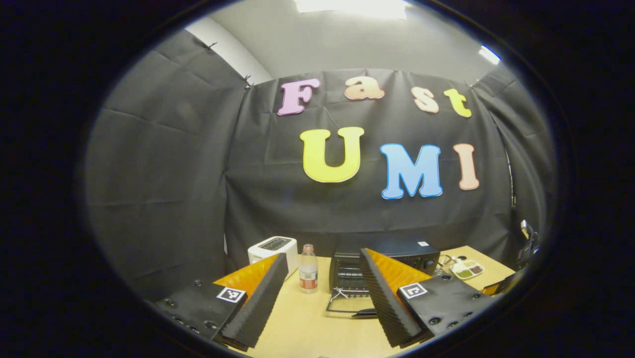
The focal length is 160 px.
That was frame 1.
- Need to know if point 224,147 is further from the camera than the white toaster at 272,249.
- Yes
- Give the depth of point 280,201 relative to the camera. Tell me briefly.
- It's about 34.5 inches away.
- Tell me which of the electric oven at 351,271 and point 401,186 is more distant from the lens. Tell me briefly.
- Point 401,186, it's more distant.
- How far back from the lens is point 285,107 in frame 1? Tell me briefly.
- Looks like 39.5 inches.
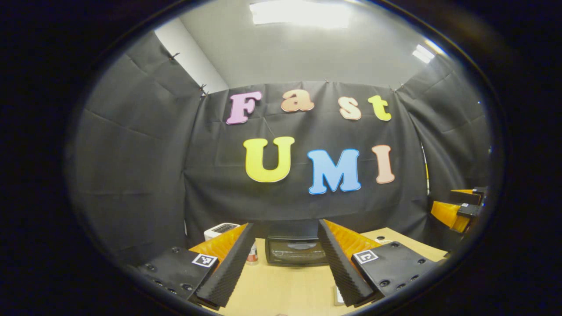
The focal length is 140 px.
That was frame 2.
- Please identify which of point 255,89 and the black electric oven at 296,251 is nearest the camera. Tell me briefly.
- Pretty sure it's the black electric oven at 296,251.
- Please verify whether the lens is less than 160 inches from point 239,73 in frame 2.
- Yes
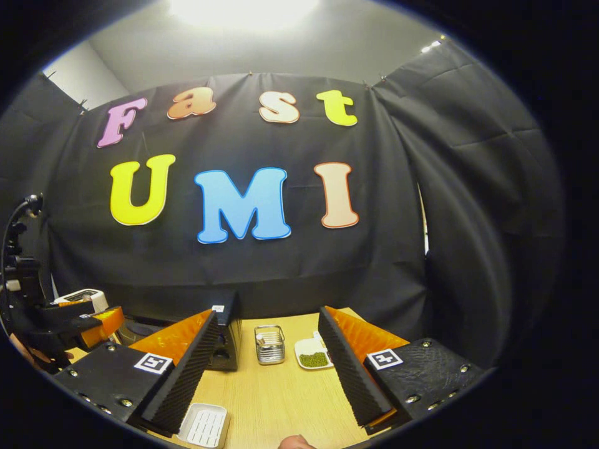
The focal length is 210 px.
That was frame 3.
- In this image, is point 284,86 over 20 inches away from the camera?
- Yes
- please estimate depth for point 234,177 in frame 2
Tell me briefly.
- Its depth is about 36.9 inches.
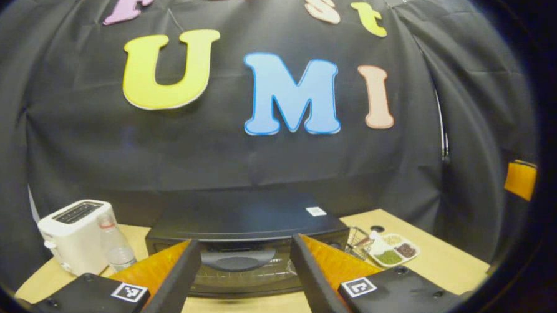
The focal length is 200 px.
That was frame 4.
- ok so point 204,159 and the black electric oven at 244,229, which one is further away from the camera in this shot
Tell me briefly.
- That's point 204,159.
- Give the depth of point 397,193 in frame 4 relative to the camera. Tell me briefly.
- Around 33.9 inches.
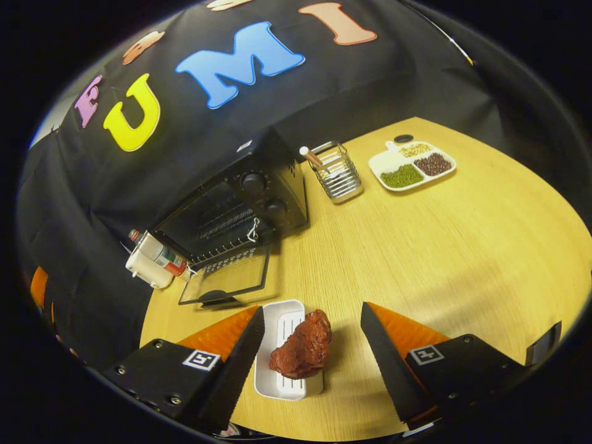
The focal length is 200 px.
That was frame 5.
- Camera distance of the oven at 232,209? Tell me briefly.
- It's about 19.6 inches away.
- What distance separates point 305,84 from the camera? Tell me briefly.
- Roughly 17.5 inches.
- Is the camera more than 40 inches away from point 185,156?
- No
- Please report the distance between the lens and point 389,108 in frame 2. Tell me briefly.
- That's 38.0 inches.
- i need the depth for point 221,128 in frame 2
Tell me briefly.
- 42.3 inches from the camera.
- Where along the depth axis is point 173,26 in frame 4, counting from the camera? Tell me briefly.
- Depth: 20.6 inches.
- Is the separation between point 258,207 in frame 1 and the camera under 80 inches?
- Yes
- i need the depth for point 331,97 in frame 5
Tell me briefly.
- The camera is 18.6 inches from point 331,97 in frame 5.
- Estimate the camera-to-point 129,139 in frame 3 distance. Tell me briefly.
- Estimated at 22.9 inches.
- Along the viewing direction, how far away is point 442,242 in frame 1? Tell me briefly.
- Roughly 25.1 inches.
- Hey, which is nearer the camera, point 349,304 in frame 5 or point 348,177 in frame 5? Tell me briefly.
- Point 349,304 in frame 5 is the nearer one.
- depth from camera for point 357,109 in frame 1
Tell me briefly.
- It's about 34.0 inches away.
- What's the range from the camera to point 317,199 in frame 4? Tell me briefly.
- It's 28.5 inches away.
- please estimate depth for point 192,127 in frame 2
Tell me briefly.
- The depth is 42.0 inches.
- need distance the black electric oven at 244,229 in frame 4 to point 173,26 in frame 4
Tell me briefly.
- I'd say 31.7 inches.
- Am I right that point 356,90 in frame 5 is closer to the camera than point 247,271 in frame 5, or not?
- No
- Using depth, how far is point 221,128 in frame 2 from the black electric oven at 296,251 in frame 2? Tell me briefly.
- That's roughly 43.5 inches.
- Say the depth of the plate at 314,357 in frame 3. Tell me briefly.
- 16.2 inches or so.
